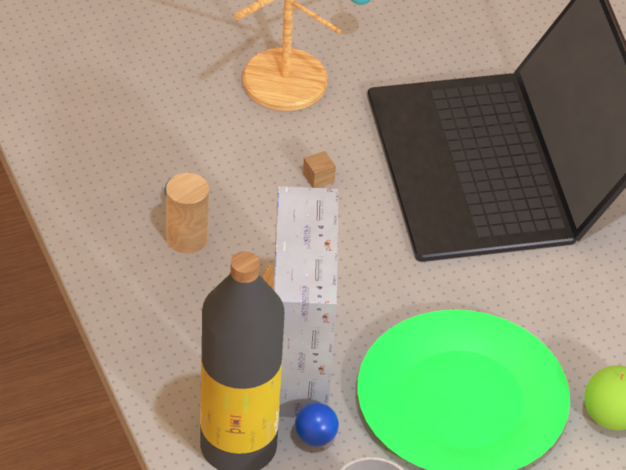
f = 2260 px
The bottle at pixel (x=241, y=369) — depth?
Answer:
Approx. 2.41 metres
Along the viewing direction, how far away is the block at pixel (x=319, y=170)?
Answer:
Approx. 2.83 metres
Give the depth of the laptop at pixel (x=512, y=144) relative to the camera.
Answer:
Approx. 2.90 metres
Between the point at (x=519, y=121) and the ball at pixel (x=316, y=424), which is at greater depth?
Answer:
The point at (x=519, y=121)
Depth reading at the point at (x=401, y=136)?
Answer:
Approx. 2.90 metres
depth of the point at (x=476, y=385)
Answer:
Approx. 2.64 metres
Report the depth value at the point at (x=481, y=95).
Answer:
Approx. 2.96 metres
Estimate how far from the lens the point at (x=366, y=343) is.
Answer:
Approx. 2.68 metres
